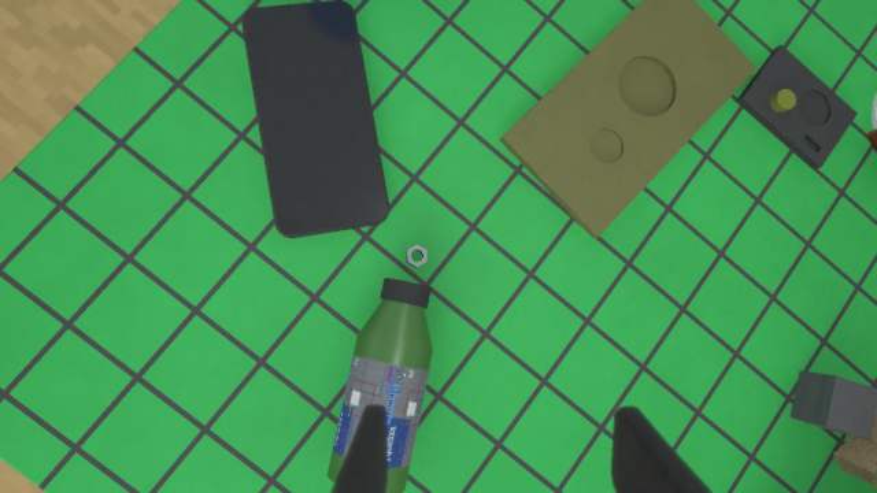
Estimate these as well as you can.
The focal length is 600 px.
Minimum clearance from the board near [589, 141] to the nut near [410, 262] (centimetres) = 9
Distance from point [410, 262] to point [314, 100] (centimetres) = 12
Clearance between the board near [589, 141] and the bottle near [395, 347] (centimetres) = 11
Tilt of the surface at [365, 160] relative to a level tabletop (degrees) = 0
